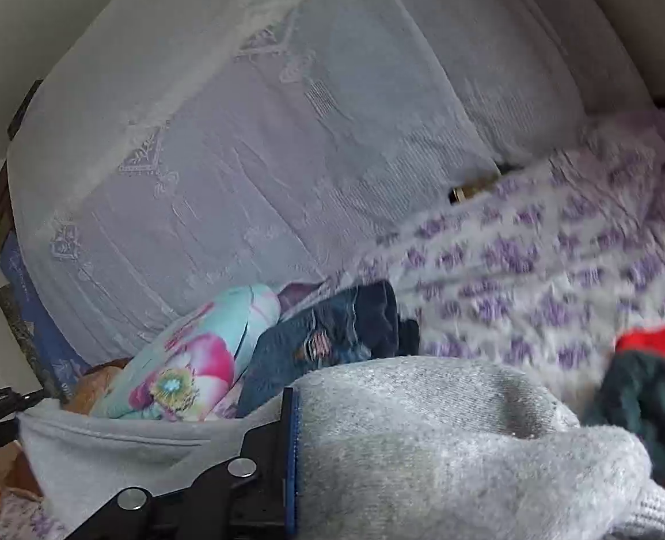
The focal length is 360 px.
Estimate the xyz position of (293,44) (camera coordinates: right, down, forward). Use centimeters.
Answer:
(-7.2, -48.6, 64.5)

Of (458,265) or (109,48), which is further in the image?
(109,48)

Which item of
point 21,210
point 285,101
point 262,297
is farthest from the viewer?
point 21,210

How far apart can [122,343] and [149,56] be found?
0.92m

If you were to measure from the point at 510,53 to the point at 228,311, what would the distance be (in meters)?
0.80

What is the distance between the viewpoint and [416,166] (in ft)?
2.09

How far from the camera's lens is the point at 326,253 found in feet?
2.64

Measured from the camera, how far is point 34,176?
92.8 cm

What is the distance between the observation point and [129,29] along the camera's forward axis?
733 millimetres

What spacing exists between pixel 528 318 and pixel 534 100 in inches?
16.66

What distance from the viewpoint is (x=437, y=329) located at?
503mm

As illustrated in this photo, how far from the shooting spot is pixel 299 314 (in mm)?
521

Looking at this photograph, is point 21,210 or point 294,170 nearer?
point 294,170

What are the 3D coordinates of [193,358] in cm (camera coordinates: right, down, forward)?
(-25.7, 16.2, 60.9)

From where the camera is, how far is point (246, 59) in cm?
68.7

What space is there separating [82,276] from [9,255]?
89.1 centimetres

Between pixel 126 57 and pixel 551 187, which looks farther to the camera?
pixel 126 57

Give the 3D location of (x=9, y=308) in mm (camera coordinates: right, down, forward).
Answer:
(-1695, 146, 1289)

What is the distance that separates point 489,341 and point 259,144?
614 mm

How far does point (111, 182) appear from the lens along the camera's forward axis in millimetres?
849

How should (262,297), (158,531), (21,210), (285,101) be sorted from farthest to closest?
(21,210) > (262,297) > (285,101) > (158,531)

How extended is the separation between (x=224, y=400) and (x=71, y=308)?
0.85m

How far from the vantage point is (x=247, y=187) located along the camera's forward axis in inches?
31.22
